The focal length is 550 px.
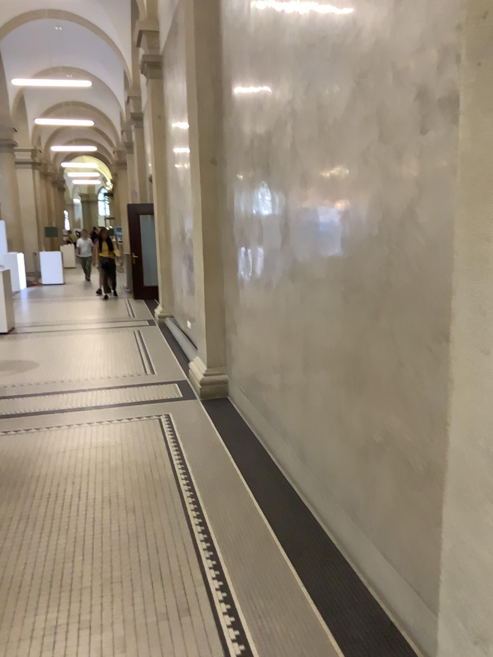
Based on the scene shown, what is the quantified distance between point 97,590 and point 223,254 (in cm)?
313

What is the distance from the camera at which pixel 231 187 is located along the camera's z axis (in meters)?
4.52

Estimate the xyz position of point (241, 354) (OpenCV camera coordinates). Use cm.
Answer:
(-5, 23, 448)

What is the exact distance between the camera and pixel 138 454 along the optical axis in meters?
3.84

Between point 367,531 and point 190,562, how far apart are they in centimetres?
85

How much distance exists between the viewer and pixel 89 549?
8.89 feet

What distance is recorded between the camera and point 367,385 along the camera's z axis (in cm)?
230

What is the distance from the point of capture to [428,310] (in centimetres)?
182

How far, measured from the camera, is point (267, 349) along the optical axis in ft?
12.2

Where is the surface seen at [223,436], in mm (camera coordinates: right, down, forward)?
(-183, 834, 4145)

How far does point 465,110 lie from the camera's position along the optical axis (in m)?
1.28

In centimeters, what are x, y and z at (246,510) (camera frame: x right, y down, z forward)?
(-1, 103, 305)

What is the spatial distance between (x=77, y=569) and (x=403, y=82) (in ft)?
8.13

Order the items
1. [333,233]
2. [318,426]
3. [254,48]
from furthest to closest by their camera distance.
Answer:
[254,48], [318,426], [333,233]

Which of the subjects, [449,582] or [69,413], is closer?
[449,582]

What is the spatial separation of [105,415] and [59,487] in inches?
51.7

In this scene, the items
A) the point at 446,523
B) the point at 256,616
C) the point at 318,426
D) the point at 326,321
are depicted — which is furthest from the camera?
the point at 318,426

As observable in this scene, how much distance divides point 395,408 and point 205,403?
304cm

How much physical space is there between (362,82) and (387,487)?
5.27 feet

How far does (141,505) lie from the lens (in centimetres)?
312

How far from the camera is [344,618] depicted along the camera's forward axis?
7.19ft

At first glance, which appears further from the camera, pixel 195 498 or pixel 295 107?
pixel 195 498

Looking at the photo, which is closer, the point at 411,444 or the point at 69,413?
the point at 411,444
